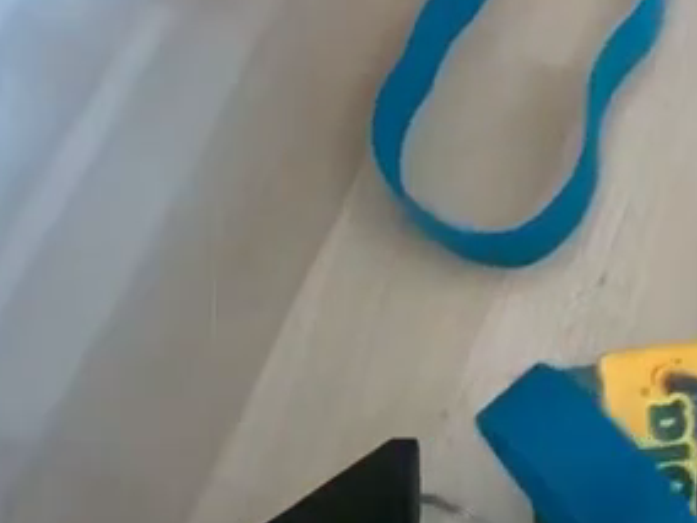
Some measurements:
[INFO] estimated depth of the blue strap seen at (609, 514): 12.4 centimetres
[INFO] distance camera to pixel (690, 170): 17.3 centimetres
[INFO] est. distance pixel (77, 367) to pixel (227, 480): 5.5 centimetres
